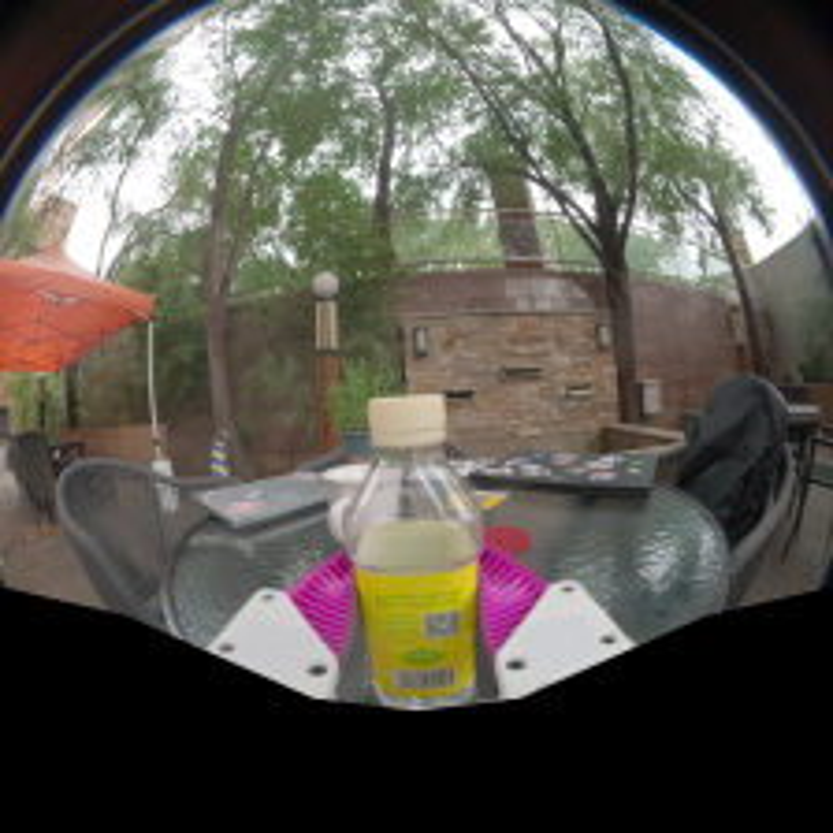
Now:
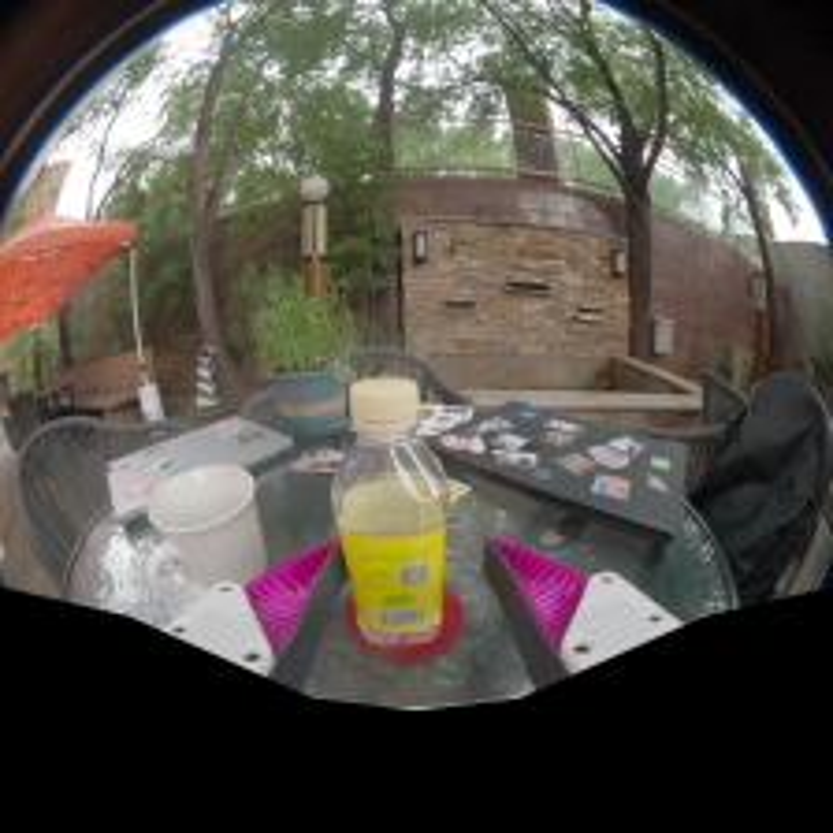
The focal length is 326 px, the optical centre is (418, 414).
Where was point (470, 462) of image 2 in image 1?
[503, 479]
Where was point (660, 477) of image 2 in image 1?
[636, 468]
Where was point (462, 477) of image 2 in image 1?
[499, 488]
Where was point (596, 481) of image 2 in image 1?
[592, 475]
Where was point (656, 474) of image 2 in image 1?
[634, 467]
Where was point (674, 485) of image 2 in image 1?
[649, 470]
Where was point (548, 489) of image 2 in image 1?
[561, 482]
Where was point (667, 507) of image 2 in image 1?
[644, 479]
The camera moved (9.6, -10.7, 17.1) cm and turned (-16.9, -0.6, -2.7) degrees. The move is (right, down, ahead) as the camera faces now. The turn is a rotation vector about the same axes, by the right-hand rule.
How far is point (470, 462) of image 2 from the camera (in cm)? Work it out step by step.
Same point in image 1: (503, 479)
Lens distortion: small
Without the rotation = (503, 479) rotated by (16.9, 0.6, 2.7) degrees = (504, 386)
Shift in y = 386 − 462 = -76 px
Pixels from centre = 386 − 414 = -28 px
Depth = (focal length × move down − pixels from centre × move ahead) ÷ shift = (326 × (-10.7) − (-28) × 17.1) ÷ (-76) = (-3488.2 − (-478.8)) ÷ (-76) = -3009.4 ÷ (-76) = 39.6 cm
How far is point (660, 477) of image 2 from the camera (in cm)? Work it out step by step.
Same point in image 1: (636, 468)
Lens distortion: too large to triangulate
Depth ≈ 31.5 cm
